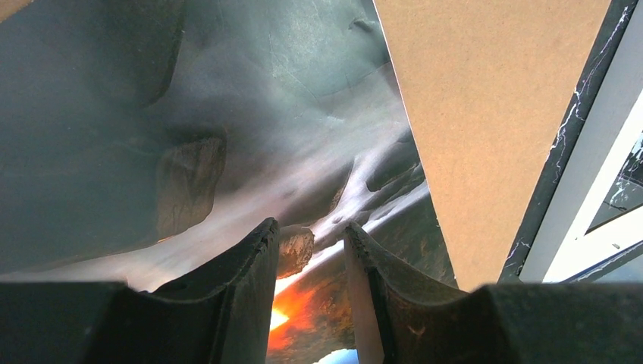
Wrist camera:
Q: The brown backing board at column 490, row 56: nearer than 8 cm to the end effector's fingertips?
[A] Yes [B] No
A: B
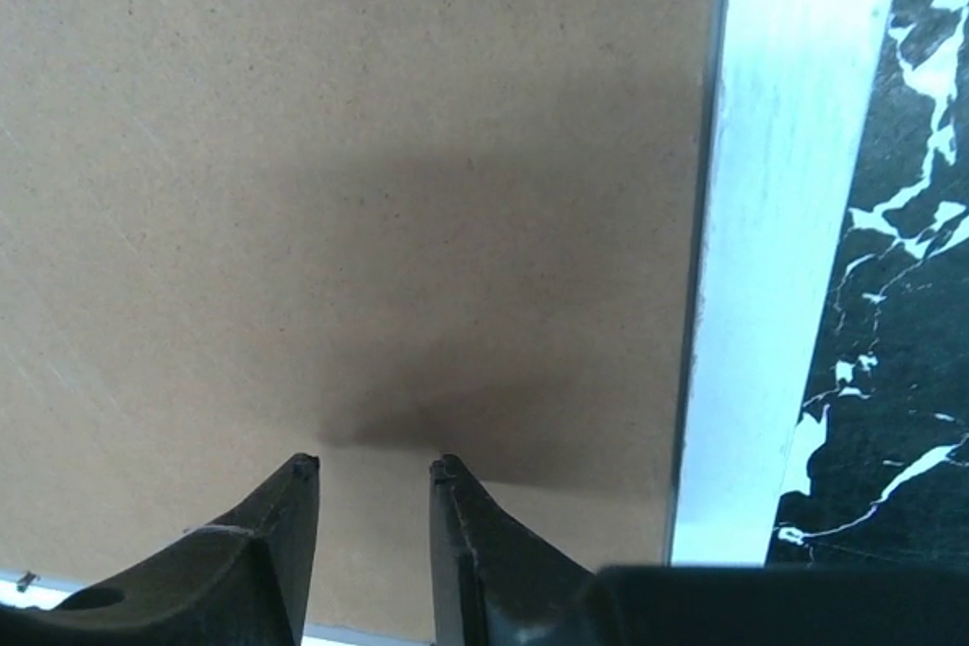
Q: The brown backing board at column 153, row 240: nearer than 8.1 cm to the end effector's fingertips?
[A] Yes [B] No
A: A
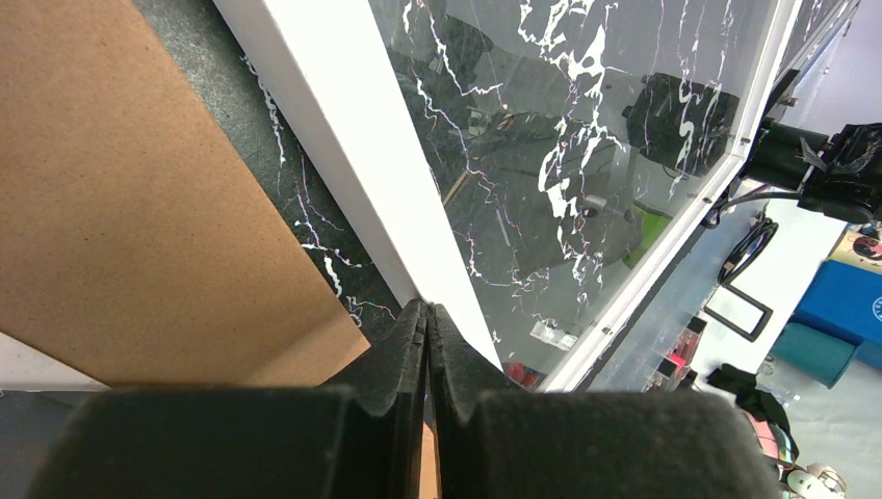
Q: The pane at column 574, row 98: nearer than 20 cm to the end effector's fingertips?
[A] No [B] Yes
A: B
